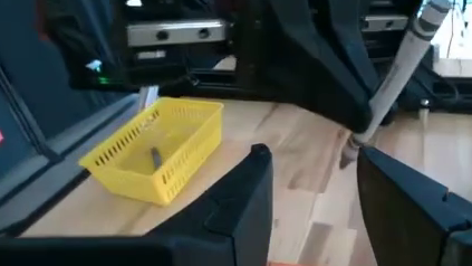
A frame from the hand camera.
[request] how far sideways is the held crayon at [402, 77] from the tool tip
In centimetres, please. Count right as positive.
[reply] +3.1
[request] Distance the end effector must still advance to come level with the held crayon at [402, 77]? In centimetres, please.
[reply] 2.9
